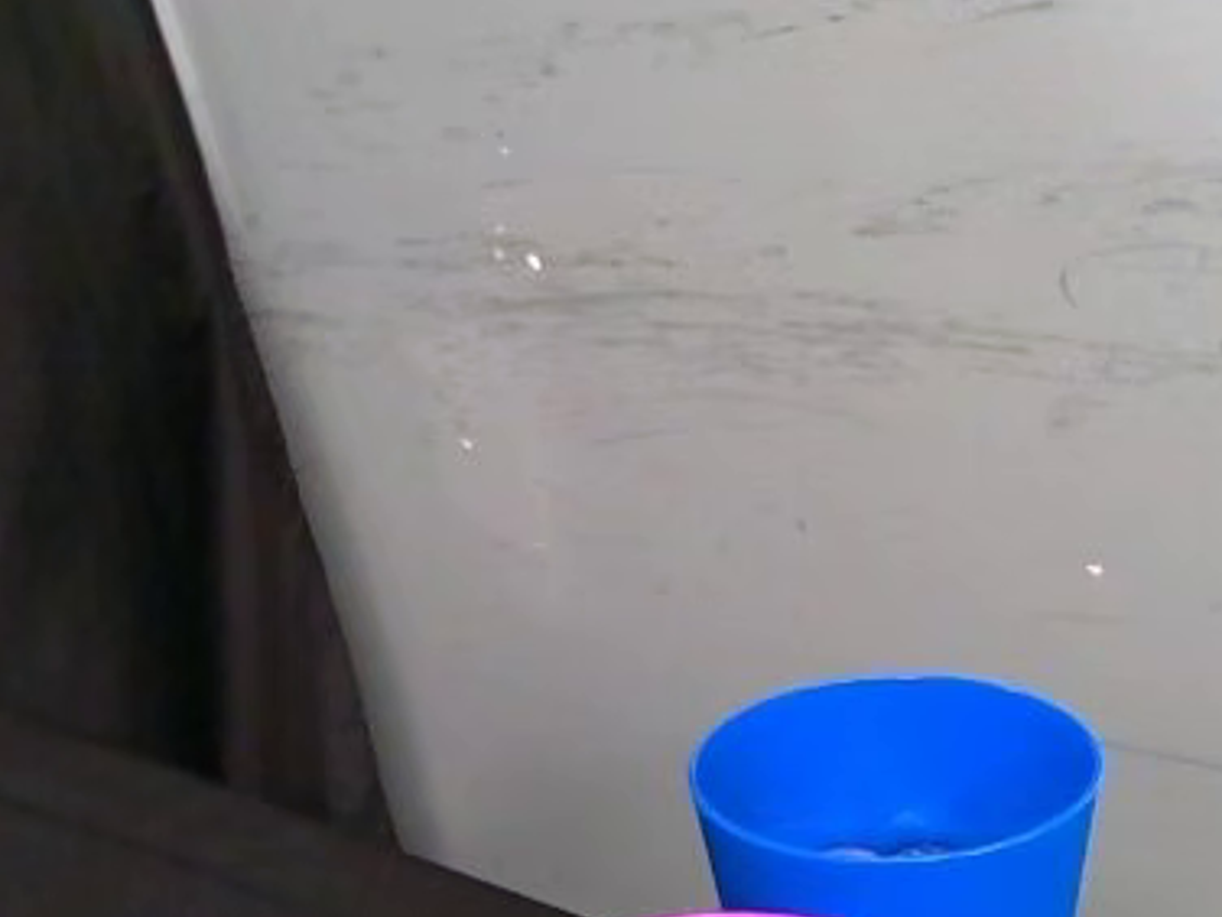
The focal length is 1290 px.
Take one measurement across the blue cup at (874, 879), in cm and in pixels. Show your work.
Real size ~ 5.5 cm
Endpoints: (708, 851), (1073, 914)
Size in pixels = sqrt((1073 - 708)**2 + (914 - 851)**2) = 370 px
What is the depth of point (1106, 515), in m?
0.57
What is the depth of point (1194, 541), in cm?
54.5
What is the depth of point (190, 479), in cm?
87.7
